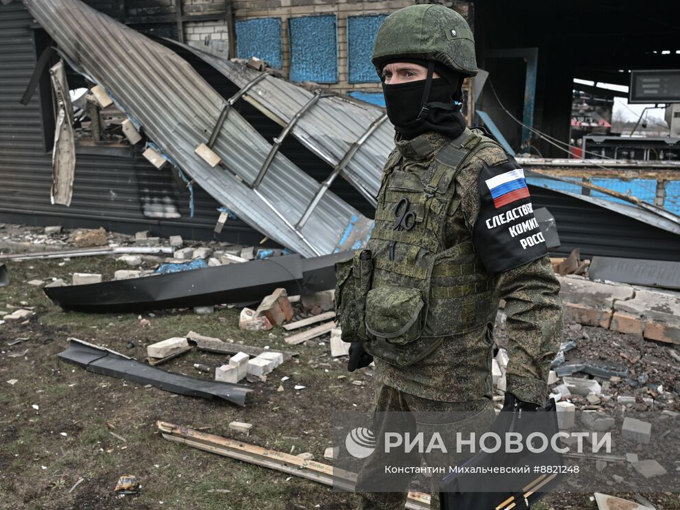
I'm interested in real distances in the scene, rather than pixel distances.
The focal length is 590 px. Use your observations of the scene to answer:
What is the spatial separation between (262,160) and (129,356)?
2.83 m

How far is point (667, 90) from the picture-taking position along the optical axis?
7338mm

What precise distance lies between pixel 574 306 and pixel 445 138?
3621 mm

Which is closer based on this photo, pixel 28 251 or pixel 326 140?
pixel 326 140

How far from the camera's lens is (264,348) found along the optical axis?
4.82 metres

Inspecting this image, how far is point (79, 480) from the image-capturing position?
10.4 feet

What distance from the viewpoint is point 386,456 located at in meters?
2.23

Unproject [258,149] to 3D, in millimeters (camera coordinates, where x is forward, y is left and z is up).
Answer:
(6711, 928, 1210)

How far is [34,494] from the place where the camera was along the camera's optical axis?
3053mm

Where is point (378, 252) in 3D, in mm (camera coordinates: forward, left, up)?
(2147, -139, 10)

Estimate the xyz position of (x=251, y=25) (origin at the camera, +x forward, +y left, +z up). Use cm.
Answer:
(785, 120, 310)

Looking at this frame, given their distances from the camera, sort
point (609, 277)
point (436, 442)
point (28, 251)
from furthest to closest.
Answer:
point (28, 251) → point (609, 277) → point (436, 442)

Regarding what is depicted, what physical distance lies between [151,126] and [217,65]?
128 centimetres

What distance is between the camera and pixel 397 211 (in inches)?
82.6

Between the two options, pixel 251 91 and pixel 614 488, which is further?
pixel 251 91

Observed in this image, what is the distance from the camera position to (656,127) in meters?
39.4

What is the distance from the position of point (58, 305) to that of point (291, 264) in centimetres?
241

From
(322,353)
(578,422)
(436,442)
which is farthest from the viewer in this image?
(322,353)

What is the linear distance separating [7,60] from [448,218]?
29.9ft

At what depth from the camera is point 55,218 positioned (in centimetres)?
916

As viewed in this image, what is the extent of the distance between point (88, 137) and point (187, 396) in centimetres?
613

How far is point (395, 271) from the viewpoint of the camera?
2.08 m
